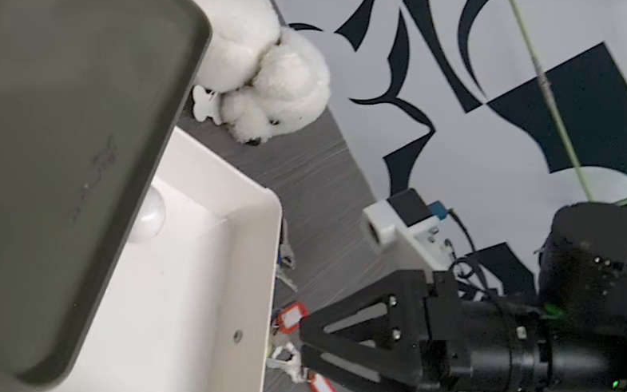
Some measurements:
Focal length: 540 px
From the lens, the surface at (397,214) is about 43.5 centimeters away.
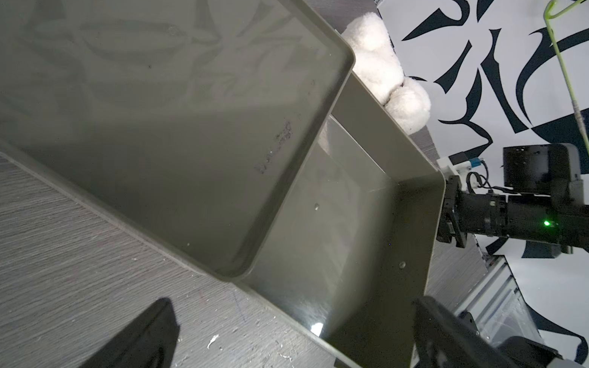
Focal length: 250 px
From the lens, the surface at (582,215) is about 28.4 centimeters away.
